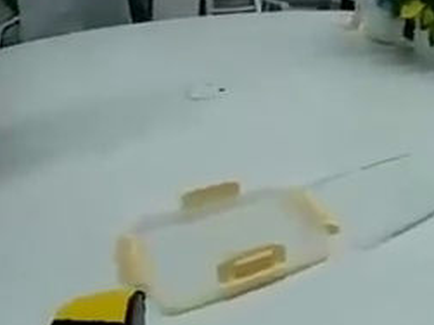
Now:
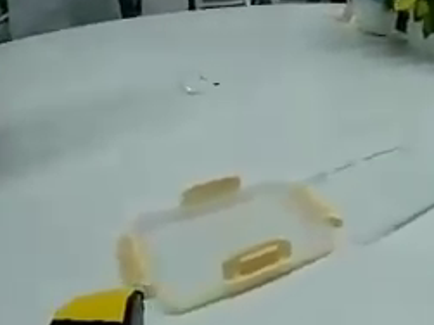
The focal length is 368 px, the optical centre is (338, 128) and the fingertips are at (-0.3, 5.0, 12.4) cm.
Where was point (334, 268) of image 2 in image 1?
[332, 273]
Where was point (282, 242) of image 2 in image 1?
[277, 247]
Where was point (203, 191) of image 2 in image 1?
[202, 195]
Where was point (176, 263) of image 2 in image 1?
[173, 265]
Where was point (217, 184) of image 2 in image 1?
[216, 188]
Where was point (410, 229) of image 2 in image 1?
[409, 236]
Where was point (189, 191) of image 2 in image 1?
[189, 194]
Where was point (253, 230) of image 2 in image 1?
[250, 235]
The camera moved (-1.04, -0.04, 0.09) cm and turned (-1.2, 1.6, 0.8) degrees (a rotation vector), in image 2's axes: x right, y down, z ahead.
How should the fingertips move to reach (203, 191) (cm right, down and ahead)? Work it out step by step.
Match in image 1: (202, 195)
Lens distortion: significant, but it mostly cancels in the depth
With the camera's turn undone = (202, 195) rotated by (1.2, -1.6, -0.8) degrees = (192, 190)
Parallax in x = 192 - 203 = -11 px
Pixels from centre = 192 - 338 = -146 px
Depth = (focal length * move right - pixels from centre * move ahead) / parallax = (368 * (-1.04) - (-146) * 0.09) / (-11) = (-382.72 - (-13.14)) / (-11) = -369.58 / (-11) = 33.6 cm
Right of the camera ≈ -13.1 cm
Down from the camera ≈ 6.0 cm
From the fingertips = (right, down, depth) - fingertips = (-13.1, 6.0, 33.6) - (-0.3, 5.0, 12.4) = (-12.8, 1.0, 21.2) cm
If I closed now, would that point be between the fingertips? no
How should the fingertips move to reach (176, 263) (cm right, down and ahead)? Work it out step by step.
Match in image 1: (173, 265)
Lens distortion: too large to triangulate
Estimated depth ≈ 27.7 cm
Right of the camera ≈ -13.9 cm
Down from the camera ≈ 11.5 cm
From the fingertips = (right, down, depth) - fingertips = (-13.9, 11.5, 27.7) - (-0.3, 5.0, 12.4) = (-13.6, 6.5, 15.3) cm
If I closed now, would that point be between the fingertips? no
